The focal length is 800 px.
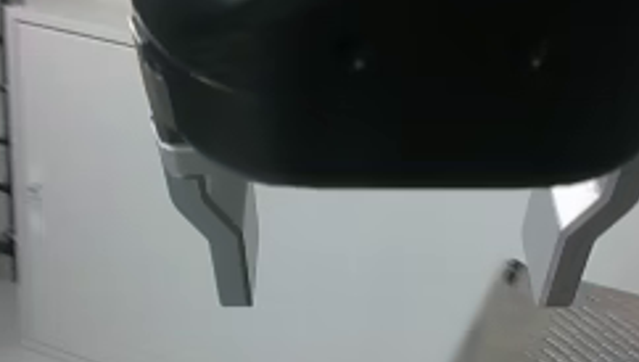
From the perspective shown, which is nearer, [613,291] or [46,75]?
[613,291]

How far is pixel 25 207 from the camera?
1.612 metres

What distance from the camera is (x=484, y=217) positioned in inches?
49.02

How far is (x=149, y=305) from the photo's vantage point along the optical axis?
5.110 feet

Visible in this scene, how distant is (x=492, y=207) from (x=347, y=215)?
0.243 meters

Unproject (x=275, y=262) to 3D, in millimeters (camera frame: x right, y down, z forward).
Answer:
(-78, 145, 1419)

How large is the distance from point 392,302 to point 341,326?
0.362ft

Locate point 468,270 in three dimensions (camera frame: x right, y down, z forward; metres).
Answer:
(0.241, 0.144, 1.280)

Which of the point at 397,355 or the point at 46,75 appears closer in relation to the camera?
the point at 397,355

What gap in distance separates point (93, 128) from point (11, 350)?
21.63 inches

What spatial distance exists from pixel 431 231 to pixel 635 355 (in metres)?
0.672

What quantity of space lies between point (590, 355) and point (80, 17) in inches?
46.50

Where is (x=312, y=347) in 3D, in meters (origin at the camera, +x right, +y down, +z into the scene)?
(-0.012, 0.302, 1.438)

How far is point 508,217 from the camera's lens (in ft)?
4.038

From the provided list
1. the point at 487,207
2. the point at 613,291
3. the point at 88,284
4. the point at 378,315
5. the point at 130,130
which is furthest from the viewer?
the point at 88,284

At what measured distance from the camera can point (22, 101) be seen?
1541 mm

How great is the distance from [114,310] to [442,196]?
2.382ft

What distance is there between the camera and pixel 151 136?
144.6cm

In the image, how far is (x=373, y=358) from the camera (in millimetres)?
1394

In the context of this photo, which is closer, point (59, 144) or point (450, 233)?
point (450, 233)

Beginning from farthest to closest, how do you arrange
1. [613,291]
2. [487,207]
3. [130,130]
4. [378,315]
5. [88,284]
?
[88,284] > [130,130] > [378,315] > [487,207] > [613,291]

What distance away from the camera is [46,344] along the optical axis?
169.6cm

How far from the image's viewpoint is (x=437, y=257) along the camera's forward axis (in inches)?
50.97
